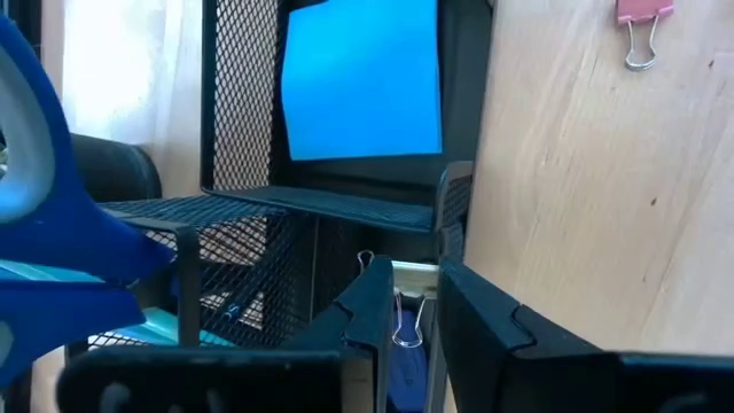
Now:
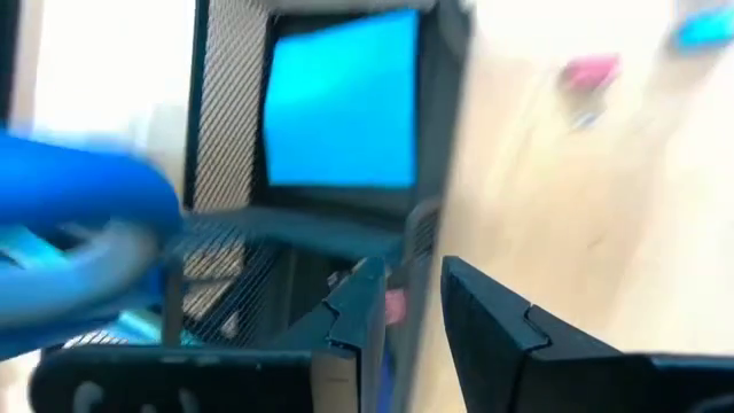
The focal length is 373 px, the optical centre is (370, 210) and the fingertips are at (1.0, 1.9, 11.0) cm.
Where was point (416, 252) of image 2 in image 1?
[448, 224]
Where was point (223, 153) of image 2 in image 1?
[240, 130]
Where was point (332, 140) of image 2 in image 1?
[351, 109]
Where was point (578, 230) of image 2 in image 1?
[629, 191]
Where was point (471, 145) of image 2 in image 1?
[506, 103]
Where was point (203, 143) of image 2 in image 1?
[219, 119]
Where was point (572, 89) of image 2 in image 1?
[624, 26]
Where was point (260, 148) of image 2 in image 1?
[279, 123]
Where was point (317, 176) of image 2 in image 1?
[336, 150]
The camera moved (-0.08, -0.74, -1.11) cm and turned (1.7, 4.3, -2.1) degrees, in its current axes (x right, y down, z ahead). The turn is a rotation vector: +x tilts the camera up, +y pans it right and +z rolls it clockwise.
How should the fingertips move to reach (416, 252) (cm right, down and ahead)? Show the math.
Match in image 1: (448, 224)
Lens distortion: small
Without the rotation = (448, 224) rotated by (-1.7, -4.3, 2.1) degrees = (419, 237)
Disparity in y = 237 - 252 = -15 px
Pixels from centre = 237 - 210 = 27 px
Depth = (focal length × move down - pixels from centre × move ahead) / disparity = (373 × (-0.74) - 27 × (-1.11)) / (-15) = (-276.02 - (-29.97)) / (-15) = -246.05 / (-15) = 16.4 cm
Right of the camera = (x - centre x) × depth / focal length = (416 - 370) × 16.4 / 373 = 2.0 cm
Down from the camera = (y - centre y) × depth / focal length = (252 - 210) × 16.4 / 373 = 1.8 cm
Offset = (right, down, depth) - fingertips = (2.0, 1.8, 16.4) - (1.0, 1.9, 11.0) = (1.0, -0.1, 5.4) cm
Is that point where the fingertips would close? no
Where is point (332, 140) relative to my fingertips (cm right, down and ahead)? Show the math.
Match in image 1: (351, 109)
Lens distortion: small
Without the rotation = (351, 109) rotated by (-1.7, -4.3, 2.1) degrees = (327, 119)
Disparity in y = 119 - 140 = -21 px
Pixels from centre = 119 - 210 = -91 px
Depth = (focal length × move down - pixels from centre × move ahead) / disparity = (373 × (-0.74) - (-91) × (-1.11)) / (-21) = (-276.02 - 101.01) / (-21) = -377.03 / (-21) = 18.0 cm
Right of the camera = (x - centre x) × depth / focal length = (332 - 370) × 18.0 / 373 = -1.8 cm
Down from the camera = (y - centre y) × depth / focal length = (140 - 210) × 18.0 / 373 = -3.4 cm
Offset = (right, down, depth) - fingertips = (-1.8, -3.4, 18.0) - (1.0, 1.9, 11.0) = (-2.8, -5.3, 7.0) cm
Is that point where the fingertips would close? no
